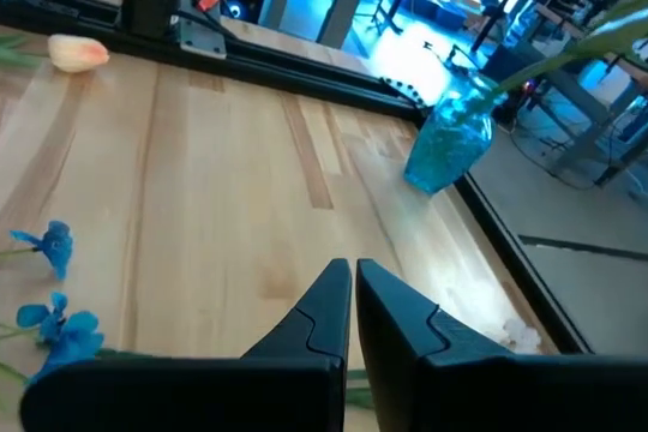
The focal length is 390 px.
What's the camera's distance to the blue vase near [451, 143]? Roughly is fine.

About 40 cm.

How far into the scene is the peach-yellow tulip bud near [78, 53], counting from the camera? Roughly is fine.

About 35 cm.

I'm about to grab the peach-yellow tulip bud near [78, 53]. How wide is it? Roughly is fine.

About 3 cm.

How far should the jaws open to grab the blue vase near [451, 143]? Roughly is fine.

About 7 cm.

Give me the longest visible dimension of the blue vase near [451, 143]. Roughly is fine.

About 13 cm.

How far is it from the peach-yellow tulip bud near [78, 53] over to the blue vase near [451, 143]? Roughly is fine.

About 36 cm.

